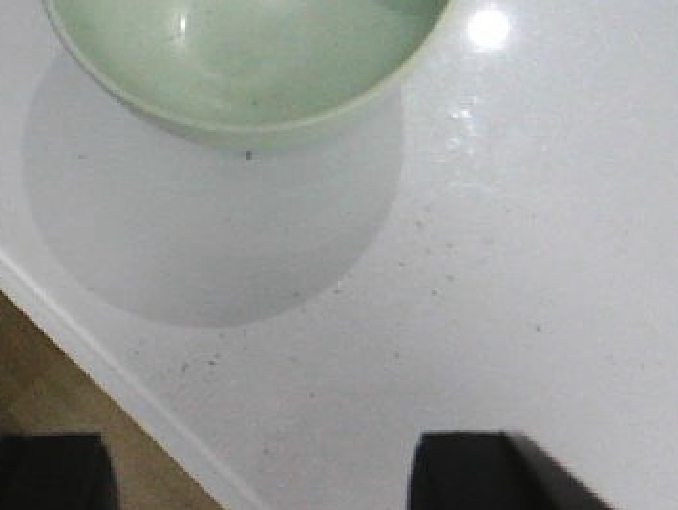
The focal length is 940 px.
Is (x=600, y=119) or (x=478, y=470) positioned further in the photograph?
(x=600, y=119)

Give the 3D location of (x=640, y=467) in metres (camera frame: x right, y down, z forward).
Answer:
(0.093, 0.066, 0.308)

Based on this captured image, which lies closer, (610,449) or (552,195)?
(610,449)

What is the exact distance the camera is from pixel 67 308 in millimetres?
316

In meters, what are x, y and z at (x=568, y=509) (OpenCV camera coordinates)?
(0.022, 0.025, 0.095)

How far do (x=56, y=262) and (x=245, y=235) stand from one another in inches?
2.63

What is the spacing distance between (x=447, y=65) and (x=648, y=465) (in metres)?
0.15

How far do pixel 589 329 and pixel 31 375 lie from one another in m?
0.96

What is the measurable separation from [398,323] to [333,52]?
9.8 centimetres

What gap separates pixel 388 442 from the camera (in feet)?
1.00

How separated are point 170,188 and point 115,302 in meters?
0.05

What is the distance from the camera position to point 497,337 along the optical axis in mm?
319

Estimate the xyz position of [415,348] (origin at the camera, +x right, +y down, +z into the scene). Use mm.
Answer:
(25, 31, 316)

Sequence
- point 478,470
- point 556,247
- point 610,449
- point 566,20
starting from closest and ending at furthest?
point 478,470, point 610,449, point 556,247, point 566,20

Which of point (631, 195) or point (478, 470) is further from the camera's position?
point (631, 195)

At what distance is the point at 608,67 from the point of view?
0.35 meters

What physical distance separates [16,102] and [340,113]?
143mm

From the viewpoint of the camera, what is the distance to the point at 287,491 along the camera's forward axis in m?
0.30

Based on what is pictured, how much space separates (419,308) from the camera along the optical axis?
1.052 feet

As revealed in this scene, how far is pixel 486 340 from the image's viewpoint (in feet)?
1.04

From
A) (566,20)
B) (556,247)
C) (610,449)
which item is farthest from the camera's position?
(566,20)

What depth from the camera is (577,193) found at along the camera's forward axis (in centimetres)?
33.6

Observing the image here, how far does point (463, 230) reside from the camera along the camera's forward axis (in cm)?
33.0
